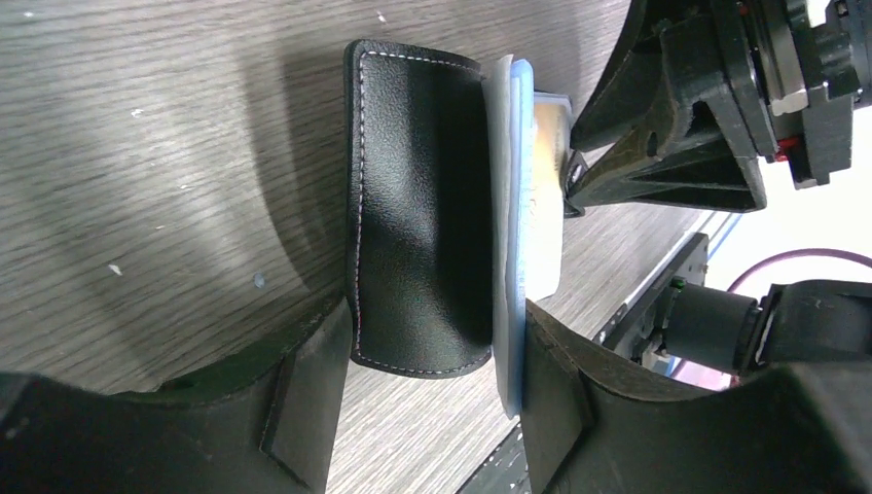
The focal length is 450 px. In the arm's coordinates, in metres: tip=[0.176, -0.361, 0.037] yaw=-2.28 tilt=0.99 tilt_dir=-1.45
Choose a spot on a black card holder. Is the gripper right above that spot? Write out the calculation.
Black card holder: pixel (419, 262)
Spot straight below the gripper: (428, 303)
Offset right in the image ≈ -0.016 m
Offset up in the image ≈ 0.019 m
Image right, in the arm's axes = (cos(yaw), sin(yaw)) = (cos(-2.28), sin(-2.28)) = (-0.651, -0.759)
Image up, in the arm's axes = (-sin(yaw), cos(yaw)) = (0.759, -0.651)
Move = offset right × image right + offset up × image up = -0.016 × (-0.651, -0.759) + 0.019 × (0.759, -0.651) = (0.025, 0.000) m
New position = tip + move = (0.176, -0.361) + (0.025, 0.000) = (0.201, -0.361) m
Distance to move = √(0.025² + 0.000²) = 0.025 m
Lined up (within 0.02 m)? 0.025 ≥ 0.02, so no
